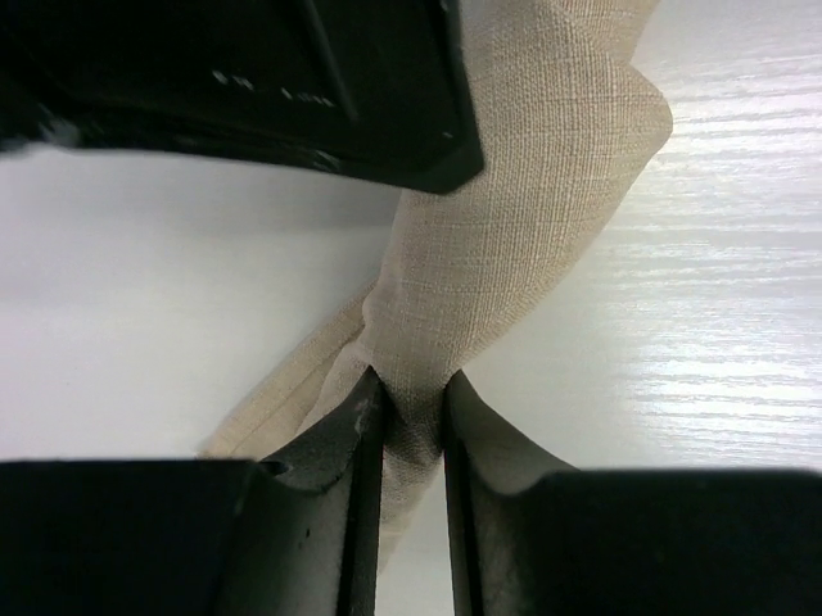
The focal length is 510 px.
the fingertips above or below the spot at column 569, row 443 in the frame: Above.
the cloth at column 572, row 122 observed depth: 10.5 cm.
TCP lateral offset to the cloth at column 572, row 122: Right: 3.4 cm.
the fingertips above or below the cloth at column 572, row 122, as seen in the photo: Below.
